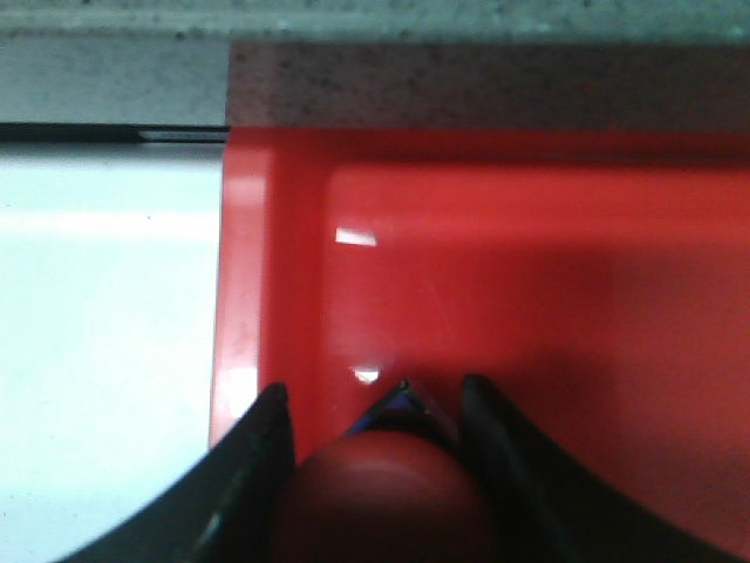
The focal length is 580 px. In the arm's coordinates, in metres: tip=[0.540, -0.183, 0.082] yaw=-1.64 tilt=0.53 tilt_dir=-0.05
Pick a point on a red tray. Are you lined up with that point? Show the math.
Red tray: pixel (571, 266)
Where the gripper would land: (386, 426)
Gap right in the image ≈ 0.056 m
Gap up in the image ≈ 0.040 m
Image right, in the arm's axes = (cos(yaw), sin(yaw)) = (cos(-1.64), sin(-1.64)) = (-0.069, -0.998)
Image up, in the arm's axes = (-sin(yaw), cos(yaw)) = (0.998, -0.069)
Move = gap right * image right + gap up * image up = 0.056 * (-0.069, -0.998) + 0.040 * (0.998, -0.069) = (0.036, -0.059) m
Goal = tip + move = (0.540, -0.183) + (0.036, -0.059) = (0.576, -0.242) m
Distance to move = sqrt(0.036^2 + (-0.059)^2) = 0.069 m
Lined up (within 0.02 m)? 0.069 >= 0.02, so no
